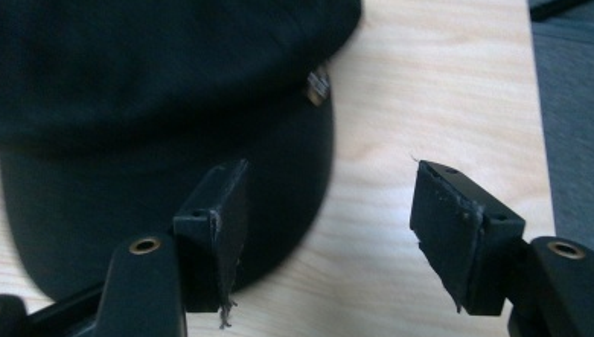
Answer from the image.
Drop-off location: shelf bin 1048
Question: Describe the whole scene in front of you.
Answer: A dark cap with a brim and a small metallic piece on its side rests on a pale wooden surface, on the left of the view. Two black gripper fingers with worn, frayed pads reach in from the bottom. Beyond the right edge of the surface there is a greyish-blue area.

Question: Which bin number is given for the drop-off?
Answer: Bin 1048

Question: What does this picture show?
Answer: It shows a robot gripper's open black fingers over a light wooden table with a dark brimmed cap on it.

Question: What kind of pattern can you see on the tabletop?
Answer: It has a light, wavy wood-grain pattern.

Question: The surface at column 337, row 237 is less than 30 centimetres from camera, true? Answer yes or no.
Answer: yes

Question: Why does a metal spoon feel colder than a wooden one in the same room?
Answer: Metal conducts heat away from your hand faster than wood does.

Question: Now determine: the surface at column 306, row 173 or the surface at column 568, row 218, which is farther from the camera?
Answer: the surface at column 568, row 218

